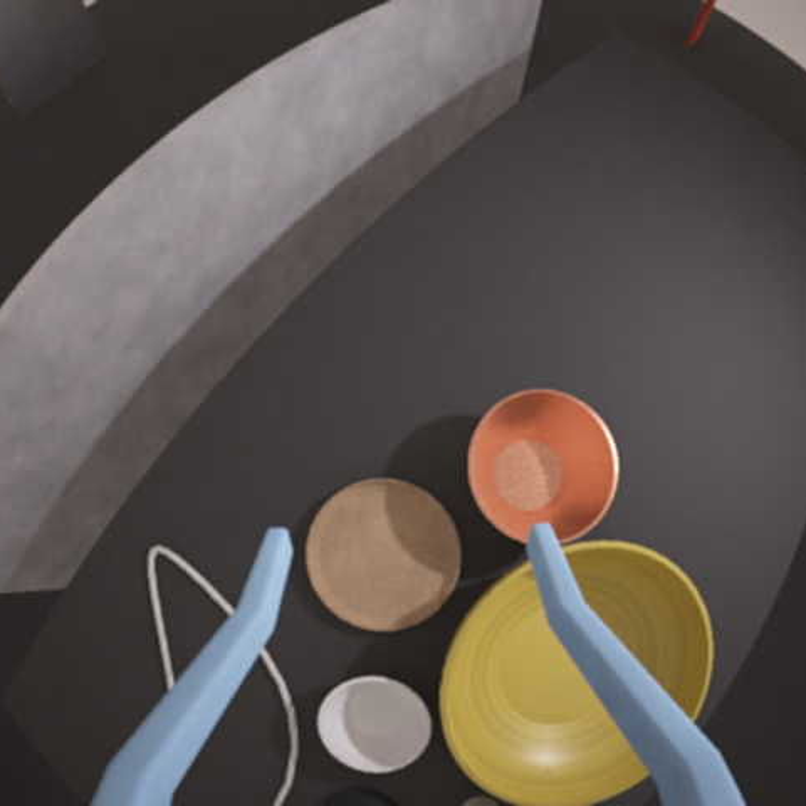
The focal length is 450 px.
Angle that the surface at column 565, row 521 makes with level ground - 63 degrees
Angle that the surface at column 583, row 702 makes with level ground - 0 degrees
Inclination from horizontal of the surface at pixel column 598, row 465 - 65 degrees
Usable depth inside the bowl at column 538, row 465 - 5.5 centimetres
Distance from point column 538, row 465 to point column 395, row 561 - 15.5 centimetres
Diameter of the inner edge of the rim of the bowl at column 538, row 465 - 12.2 centimetres
